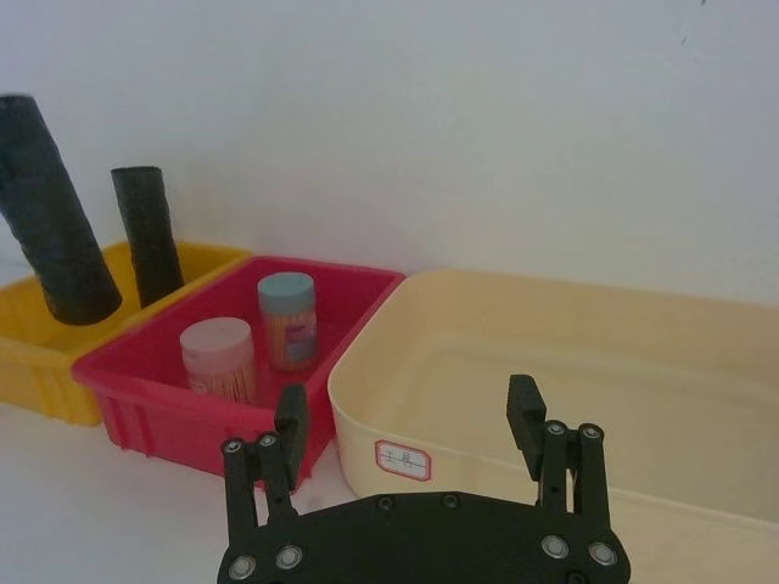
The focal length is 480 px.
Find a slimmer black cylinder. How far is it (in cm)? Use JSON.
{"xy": [150, 230], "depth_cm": 46.5}
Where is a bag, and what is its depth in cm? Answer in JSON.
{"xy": [50, 206], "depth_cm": 28.8}
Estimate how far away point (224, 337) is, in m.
0.338
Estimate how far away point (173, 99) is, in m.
0.496
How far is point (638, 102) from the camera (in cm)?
36.5
